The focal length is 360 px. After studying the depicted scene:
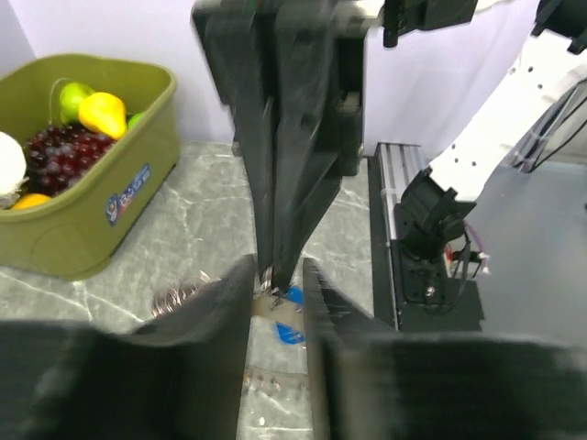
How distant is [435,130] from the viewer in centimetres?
75.0

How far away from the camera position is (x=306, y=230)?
0.19 m

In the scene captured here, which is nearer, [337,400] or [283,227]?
[337,400]

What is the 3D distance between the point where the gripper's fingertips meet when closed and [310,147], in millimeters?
53

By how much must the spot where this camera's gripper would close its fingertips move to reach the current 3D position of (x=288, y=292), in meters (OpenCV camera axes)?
(0.004, 0.017, 0.025)

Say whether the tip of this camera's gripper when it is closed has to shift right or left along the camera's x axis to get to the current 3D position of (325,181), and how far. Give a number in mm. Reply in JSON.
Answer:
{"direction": "right", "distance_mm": 24}

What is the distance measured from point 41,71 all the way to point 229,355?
0.75 metres

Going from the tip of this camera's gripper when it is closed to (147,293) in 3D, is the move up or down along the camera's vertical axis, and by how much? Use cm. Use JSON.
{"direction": "down", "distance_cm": 8.5}

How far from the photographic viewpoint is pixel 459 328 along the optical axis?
493mm

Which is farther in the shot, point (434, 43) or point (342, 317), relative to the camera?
point (434, 43)

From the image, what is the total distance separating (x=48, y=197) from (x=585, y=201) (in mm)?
928

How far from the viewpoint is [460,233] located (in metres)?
0.50

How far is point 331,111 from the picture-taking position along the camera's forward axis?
0.17 meters

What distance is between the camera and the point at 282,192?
0.16m

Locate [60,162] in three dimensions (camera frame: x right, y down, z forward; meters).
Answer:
(-0.370, -0.095, 0.567)

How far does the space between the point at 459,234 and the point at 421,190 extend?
8.4 centimetres

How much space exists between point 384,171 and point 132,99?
509 mm

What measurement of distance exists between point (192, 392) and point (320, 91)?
0.403ft

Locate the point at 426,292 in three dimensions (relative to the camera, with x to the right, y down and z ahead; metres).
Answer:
(0.194, 0.103, 0.520)

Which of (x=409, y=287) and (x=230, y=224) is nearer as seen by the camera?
(x=409, y=287)

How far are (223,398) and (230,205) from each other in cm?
56.6

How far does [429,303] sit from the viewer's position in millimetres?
513

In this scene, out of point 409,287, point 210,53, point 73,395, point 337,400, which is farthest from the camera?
point 409,287

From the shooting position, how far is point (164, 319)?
3.30 inches

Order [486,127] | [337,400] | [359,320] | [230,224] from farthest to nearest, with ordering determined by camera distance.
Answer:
[230,224], [486,127], [359,320], [337,400]

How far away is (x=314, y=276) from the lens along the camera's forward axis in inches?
4.68

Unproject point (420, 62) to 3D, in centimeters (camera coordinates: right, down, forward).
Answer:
(23.4, -29.1, 64.9)
